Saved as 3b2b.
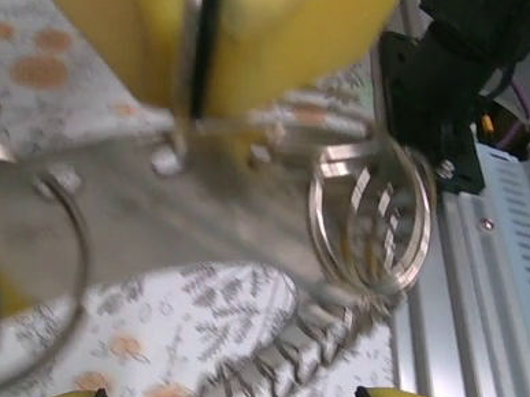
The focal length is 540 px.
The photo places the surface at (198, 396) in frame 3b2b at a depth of 0.250 metres.
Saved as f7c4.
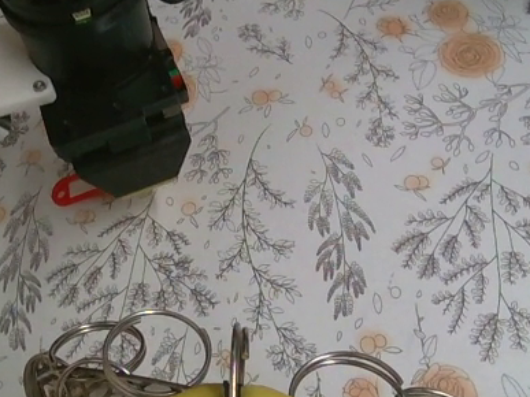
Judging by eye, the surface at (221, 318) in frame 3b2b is 0.282 metres from the camera.
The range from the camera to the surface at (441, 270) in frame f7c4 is 0.288 metres.
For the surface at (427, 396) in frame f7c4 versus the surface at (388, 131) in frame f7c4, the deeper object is the surface at (388, 131) in frame f7c4.
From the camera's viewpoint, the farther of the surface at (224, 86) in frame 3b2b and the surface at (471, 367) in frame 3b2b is the surface at (471, 367) in frame 3b2b.
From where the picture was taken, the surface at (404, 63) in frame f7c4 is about 0.365 metres away.
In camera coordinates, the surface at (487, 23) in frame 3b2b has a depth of 0.369 metres.
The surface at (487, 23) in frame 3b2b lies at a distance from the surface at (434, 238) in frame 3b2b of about 0.147 metres.
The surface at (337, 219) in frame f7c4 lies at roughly 0.310 metres from the camera.
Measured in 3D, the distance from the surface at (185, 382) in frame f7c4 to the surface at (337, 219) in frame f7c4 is 0.123 metres.
